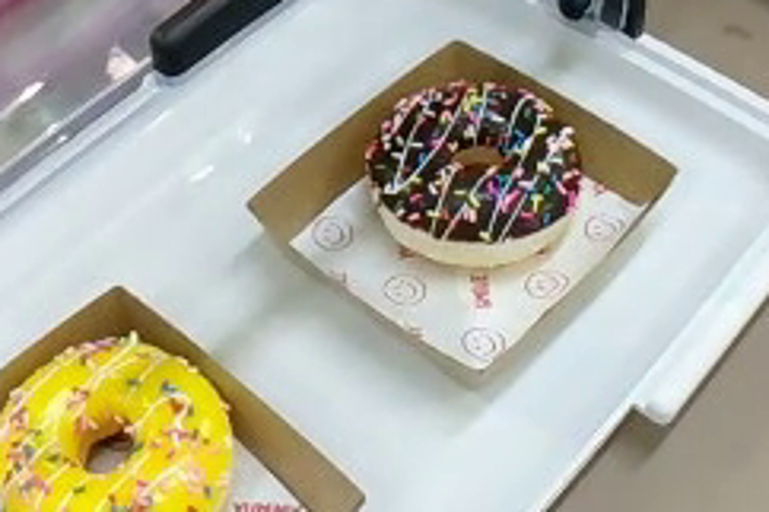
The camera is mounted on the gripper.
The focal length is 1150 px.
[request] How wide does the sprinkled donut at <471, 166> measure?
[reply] About 9.1 centimeters.
